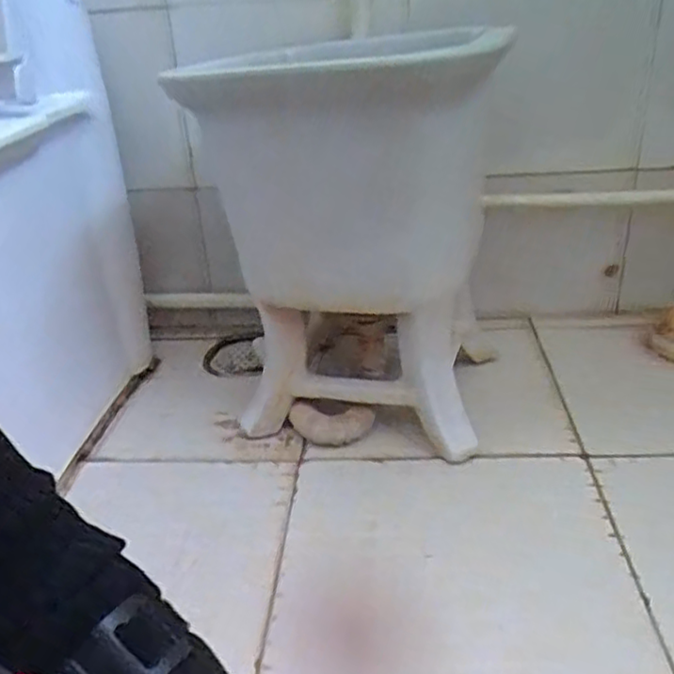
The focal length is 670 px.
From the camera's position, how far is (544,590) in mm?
604

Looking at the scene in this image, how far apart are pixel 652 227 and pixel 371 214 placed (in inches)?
19.35

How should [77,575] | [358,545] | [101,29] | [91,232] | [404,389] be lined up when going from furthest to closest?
[101,29], [91,232], [404,389], [358,545], [77,575]

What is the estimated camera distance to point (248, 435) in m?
0.835

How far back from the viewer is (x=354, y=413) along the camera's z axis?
31.75 inches

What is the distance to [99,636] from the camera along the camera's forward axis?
0.270m

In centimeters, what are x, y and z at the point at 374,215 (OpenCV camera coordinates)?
(3.8, -12.5, 69.4)

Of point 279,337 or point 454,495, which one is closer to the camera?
point 454,495

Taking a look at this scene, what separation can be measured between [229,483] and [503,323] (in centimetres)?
50.2

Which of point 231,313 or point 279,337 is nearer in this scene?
point 279,337

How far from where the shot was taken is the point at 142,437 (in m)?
0.852

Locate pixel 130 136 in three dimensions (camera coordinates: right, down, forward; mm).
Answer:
(-329, -320, 1073)

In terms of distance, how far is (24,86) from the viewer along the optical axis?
2.202ft

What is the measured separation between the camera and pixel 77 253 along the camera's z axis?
0.895 m

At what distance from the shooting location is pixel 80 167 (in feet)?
2.841

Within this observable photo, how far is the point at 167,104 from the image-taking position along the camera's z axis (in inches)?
39.91

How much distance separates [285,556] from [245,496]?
0.323 ft

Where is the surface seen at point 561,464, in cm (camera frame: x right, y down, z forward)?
(24.7, 14.0, 74.1)

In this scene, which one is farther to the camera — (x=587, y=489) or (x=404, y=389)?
(x=404, y=389)

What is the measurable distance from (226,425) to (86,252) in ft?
0.977

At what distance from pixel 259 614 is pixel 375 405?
28.4cm

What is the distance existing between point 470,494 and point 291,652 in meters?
0.266

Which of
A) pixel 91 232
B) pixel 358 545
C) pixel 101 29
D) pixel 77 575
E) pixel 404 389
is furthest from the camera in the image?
pixel 101 29
